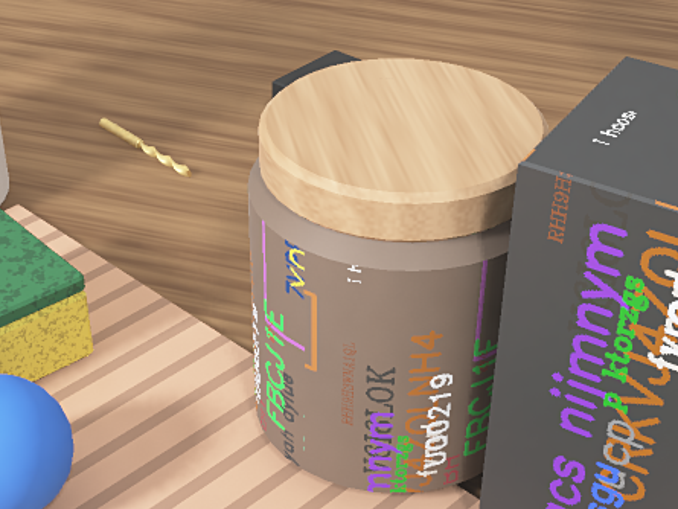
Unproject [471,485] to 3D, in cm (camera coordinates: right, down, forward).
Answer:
(4.0, 7.0, 39.1)

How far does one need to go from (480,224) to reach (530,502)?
3.14 inches

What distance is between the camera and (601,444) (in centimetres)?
32.9

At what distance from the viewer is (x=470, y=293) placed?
1.112ft

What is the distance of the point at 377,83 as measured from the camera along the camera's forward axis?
0.373 meters

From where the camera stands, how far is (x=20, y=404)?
1.161ft

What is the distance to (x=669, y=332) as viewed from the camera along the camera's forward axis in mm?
301

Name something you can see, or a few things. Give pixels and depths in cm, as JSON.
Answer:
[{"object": "jar", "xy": [383, 267], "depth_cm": 33.1}]

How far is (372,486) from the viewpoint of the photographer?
37.5cm

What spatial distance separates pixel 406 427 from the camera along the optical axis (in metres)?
0.361

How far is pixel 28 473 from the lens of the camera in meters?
0.350

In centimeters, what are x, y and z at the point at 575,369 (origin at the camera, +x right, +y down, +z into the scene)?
(5.9, 2.9, 32.1)
